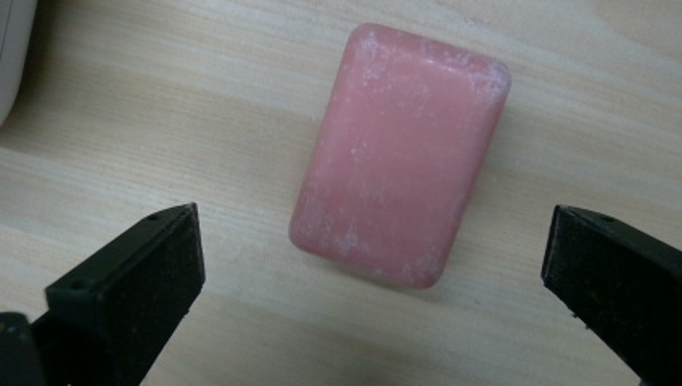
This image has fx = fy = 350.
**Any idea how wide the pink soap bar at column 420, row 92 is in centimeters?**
5.0

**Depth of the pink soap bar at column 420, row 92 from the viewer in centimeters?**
10.6

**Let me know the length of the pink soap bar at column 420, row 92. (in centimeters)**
7.5

